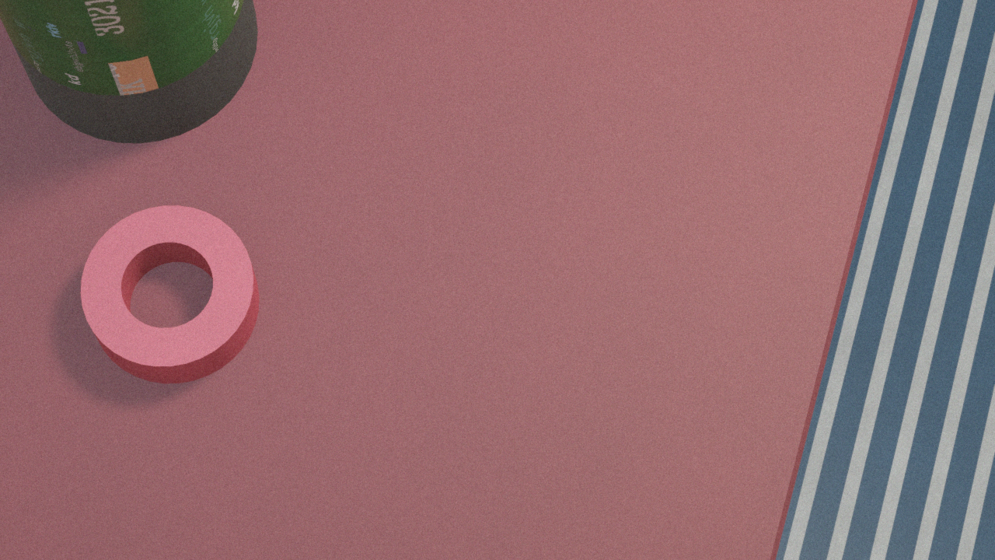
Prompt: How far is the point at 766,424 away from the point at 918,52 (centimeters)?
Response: ~117.9 cm

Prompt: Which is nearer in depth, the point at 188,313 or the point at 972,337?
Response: It looks like the point at 188,313 is nearer.

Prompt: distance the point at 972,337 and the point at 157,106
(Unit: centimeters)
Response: Somewhere around 114.0 cm.

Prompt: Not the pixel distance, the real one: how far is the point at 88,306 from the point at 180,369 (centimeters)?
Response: Somewhere around 3.9 cm.

